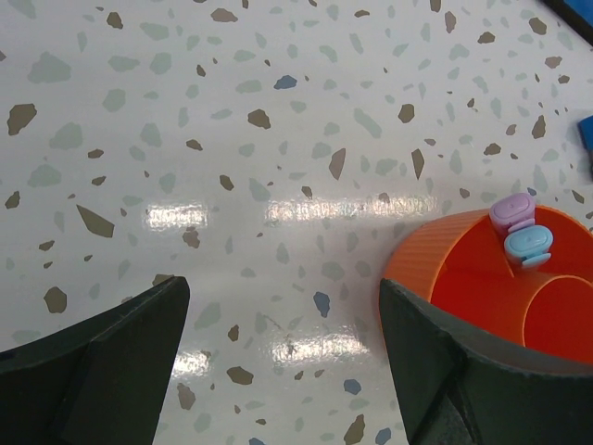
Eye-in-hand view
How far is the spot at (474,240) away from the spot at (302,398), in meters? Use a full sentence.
Measured in 3D, the distance from the spot at (474,240) to the spot at (302,398) is 0.178 m.
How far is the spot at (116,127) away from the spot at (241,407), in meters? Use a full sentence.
Measured in 3D, the distance from the spot at (116,127) to the spot at (241,407) is 0.233 m.
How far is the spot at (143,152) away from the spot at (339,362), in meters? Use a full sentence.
Measured in 3D, the distance from the spot at (143,152) to the spot at (339,362) is 0.226 m.
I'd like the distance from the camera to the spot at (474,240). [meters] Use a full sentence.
Seen from the camera, the spot at (474,240) lies at a depth of 0.243 m.
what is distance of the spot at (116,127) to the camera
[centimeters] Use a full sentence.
The camera is separated from the spot at (116,127) by 26.8 cm.
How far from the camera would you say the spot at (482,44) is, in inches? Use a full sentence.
The distance from the camera to the spot at (482,44) is 13.3 in.
